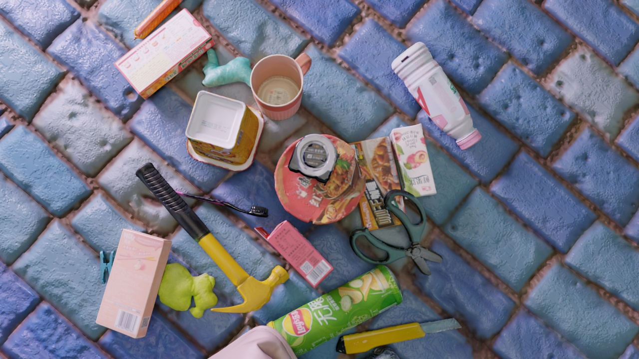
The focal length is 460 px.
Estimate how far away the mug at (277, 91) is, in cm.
75.4
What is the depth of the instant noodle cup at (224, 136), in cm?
73.3
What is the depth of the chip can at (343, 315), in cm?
74.1
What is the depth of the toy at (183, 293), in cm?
75.0
